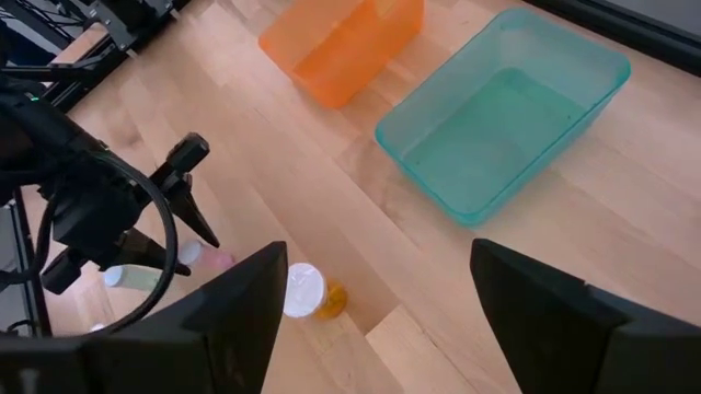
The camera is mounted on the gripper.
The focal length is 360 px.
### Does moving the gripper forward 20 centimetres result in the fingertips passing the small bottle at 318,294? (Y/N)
Y

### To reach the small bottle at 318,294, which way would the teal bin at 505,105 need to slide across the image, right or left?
left

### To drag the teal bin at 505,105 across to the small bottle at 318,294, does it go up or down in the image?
down

